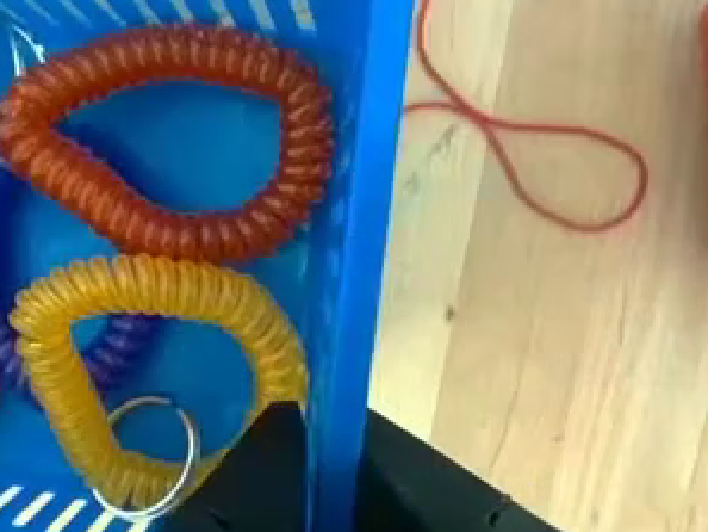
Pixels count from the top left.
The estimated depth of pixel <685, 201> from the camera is 11.1 inches.
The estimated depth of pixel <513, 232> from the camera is 11.2 inches.
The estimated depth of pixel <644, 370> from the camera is 11.3 inches.
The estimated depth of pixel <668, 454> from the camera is 11.3 inches.
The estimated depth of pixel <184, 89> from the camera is 8.0 inches.
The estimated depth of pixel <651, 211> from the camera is 11.1 inches.
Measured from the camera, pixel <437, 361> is 11.3 inches away.
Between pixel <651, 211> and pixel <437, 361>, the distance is 3.5 inches.
